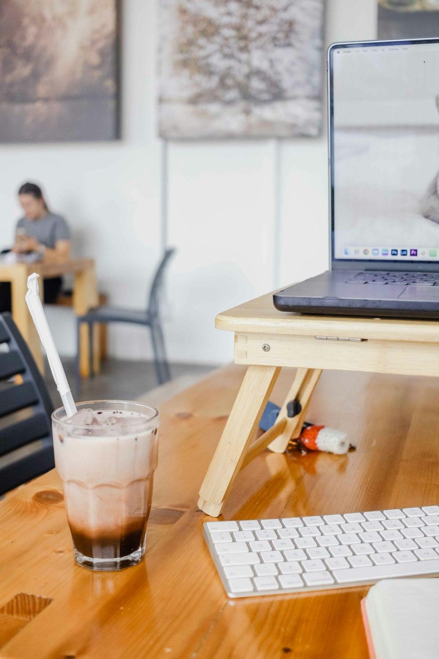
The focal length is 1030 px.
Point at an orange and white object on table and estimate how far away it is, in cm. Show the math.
Location: (324, 439)
Edge pixels: (300, 435), (349, 444)
Apparent size = √((349 − 300)² + (444 − 435)²) = 50 px
Real size ≈ 5.5 cm
Distance from the camera = focal length × real size ÷ apparent size = 1030 × 5.5 ÷ 50 = 113.3 cm
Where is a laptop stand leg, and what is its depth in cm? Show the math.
Location: (236, 437)
Edge pixels: (206, 511), (265, 366)
Apparent size = √((265 − 206)² + (511 − 366)²) = 157 px
Real size ≈ 14.6 cm
Distance from the camera = focal length × real size ÷ apparent size = 1030 × 14.6 ÷ 157 = 95.8 cm
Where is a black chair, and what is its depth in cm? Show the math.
Location: (135, 318)
Edge pixels: (79, 382), (174, 250)
Apparent size = √((174 − 79)² + (382 − 250)²) = 163 px
Real size ≈ 62.2 cm
Distance from the camera = focal length × real size ÷ apparent size = 1030 × 62.2 ÷ 163 = 393.0 cm
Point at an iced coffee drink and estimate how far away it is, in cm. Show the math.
Location: (107, 478)
Edge pixels: (106, 400), (109, 569)
Apparent size = √((109 − 106)² + (569 − 400)²) = 169 px
Real size ≈ 13.9 cm
Distance from the camera = focal length × real size ÷ apparent size = 1030 × 13.9 ÷ 169 = 84.7 cm
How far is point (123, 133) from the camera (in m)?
4.57
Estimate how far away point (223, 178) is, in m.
4.42
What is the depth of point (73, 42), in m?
4.44
